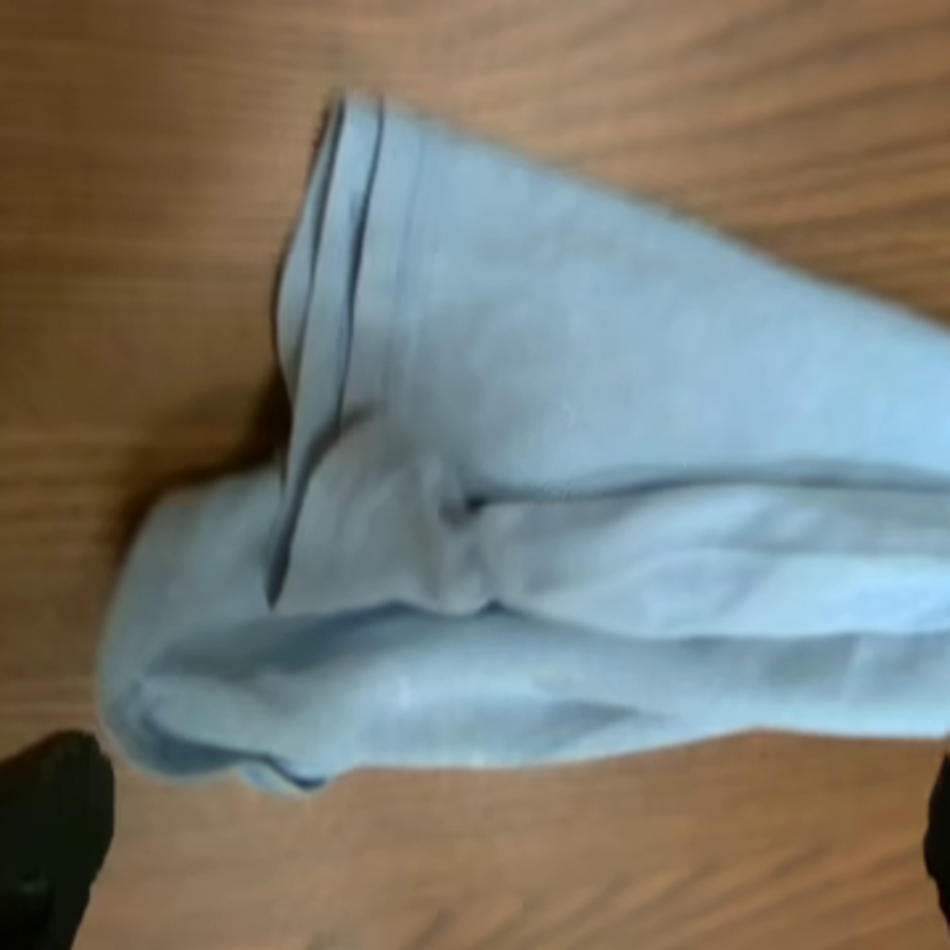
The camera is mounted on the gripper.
In the photo, the cloth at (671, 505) is found to the right of the gripper.
The approach-axis offset between the TCP and the cloth is 5.2 inches.
